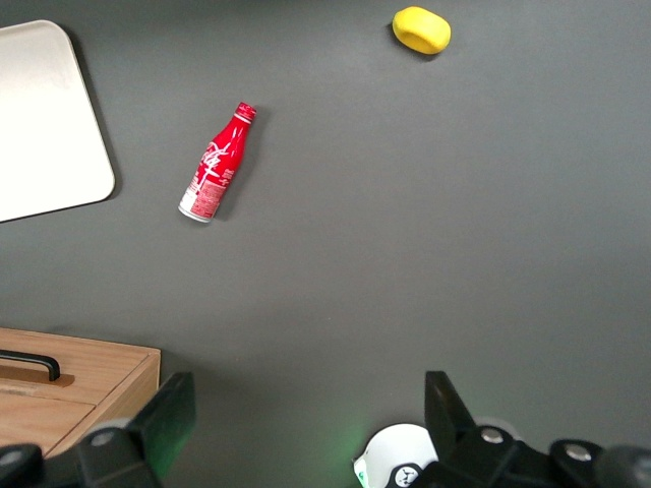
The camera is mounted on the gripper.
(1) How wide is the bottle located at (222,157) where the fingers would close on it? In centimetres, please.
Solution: Approximately 5.2 centimetres.
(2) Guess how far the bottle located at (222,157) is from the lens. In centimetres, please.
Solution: Approximately 57.2 centimetres.
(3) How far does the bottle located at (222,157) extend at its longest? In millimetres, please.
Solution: Approximately 189 millimetres.
